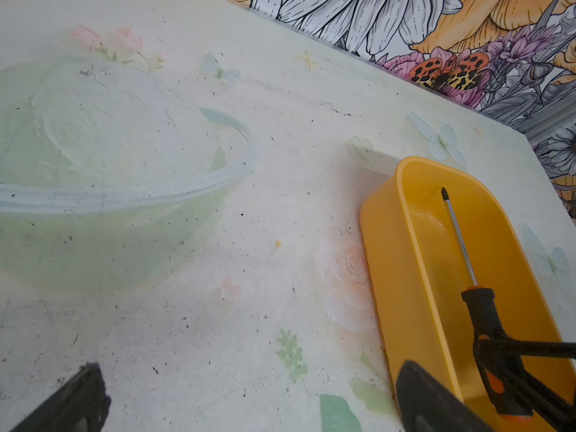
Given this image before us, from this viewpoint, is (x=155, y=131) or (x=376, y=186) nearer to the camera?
(x=155, y=131)

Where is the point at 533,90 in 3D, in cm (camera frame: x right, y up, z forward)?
(50.0, 24.3, 68.0)

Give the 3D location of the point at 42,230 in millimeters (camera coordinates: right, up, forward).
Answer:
(-161, -9, 178)

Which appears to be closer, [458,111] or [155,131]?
[155,131]

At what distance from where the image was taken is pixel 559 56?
0.611 meters

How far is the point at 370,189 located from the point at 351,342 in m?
0.174

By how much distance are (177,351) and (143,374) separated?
2.4 centimetres

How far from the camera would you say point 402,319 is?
258 mm

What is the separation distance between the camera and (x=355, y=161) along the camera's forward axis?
1.250 ft

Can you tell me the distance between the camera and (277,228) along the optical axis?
276 millimetres

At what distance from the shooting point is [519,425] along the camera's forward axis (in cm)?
29.9

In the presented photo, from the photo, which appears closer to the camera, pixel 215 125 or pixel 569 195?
pixel 215 125

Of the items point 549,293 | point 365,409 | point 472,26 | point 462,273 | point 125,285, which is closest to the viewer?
point 125,285

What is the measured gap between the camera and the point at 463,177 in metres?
0.350

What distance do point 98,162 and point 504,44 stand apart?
2.207 ft

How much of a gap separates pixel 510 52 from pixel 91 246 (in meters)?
0.723

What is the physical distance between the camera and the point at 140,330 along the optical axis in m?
0.186

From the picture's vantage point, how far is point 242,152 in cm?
29.3

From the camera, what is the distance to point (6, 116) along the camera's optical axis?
19.2cm

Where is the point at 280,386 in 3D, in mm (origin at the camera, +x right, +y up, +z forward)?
(-7, -117, 220)

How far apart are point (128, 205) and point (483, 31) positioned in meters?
0.615

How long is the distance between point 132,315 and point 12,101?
17.5cm

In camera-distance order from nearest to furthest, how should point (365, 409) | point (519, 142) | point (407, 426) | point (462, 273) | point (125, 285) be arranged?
point (407, 426) → point (125, 285) → point (365, 409) → point (462, 273) → point (519, 142)
